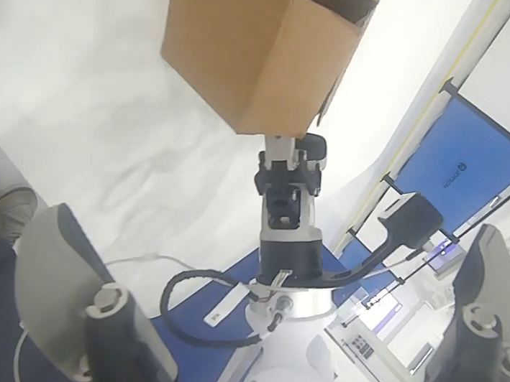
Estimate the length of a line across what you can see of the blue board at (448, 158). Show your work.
Actual size ≈ 91.7 cm
Edge pixels: (423, 138), (494, 196)
Apparent size = √((494 − 423)² + (196 − 138)²) = 92 px
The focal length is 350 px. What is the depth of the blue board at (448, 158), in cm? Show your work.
Distance = focal length × actual size ÷ apparent size = 350 × 91.7 ÷ 92 = 348.9 cm
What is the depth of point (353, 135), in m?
0.581
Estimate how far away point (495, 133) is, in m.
3.074
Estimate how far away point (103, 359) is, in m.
0.074
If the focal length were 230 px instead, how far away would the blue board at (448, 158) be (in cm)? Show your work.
Distance = focal length × actual size ÷ apparent size = 230 × 91.7 ÷ 92 = 229.2 cm
